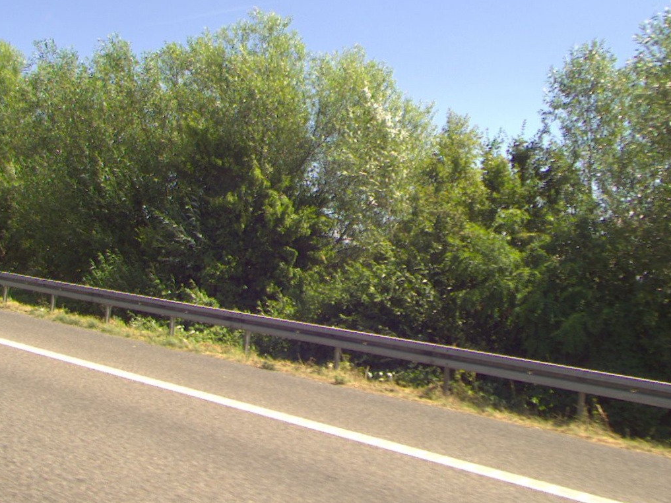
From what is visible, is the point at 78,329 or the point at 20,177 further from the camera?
the point at 20,177

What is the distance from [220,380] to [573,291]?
6851mm

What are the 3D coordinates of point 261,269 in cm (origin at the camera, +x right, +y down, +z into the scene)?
(-201, 48, 1765)

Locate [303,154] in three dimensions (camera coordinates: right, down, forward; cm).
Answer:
(-100, -283, 1994)

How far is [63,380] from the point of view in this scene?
24.5 ft

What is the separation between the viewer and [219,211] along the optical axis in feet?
57.7

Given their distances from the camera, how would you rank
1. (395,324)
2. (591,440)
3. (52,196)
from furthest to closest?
(52,196), (395,324), (591,440)

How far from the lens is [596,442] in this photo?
317 inches

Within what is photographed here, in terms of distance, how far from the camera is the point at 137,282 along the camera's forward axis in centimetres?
1728

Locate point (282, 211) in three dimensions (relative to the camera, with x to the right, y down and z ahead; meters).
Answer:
(-1.35, -0.98, 16.61)

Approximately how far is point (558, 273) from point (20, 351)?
1025cm

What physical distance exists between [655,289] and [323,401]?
21.7 feet

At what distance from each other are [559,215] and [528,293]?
3.36m

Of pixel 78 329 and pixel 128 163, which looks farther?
pixel 128 163

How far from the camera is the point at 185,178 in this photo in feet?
59.4

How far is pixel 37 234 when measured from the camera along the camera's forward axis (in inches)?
824

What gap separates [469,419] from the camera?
853cm

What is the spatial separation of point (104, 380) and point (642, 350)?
30.2 feet

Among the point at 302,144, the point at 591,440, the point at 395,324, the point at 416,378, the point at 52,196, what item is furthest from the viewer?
the point at 52,196

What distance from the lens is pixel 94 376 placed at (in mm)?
8090

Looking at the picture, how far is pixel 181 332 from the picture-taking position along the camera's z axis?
15099 mm

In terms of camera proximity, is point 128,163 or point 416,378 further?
point 128,163

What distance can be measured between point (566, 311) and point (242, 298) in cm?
822
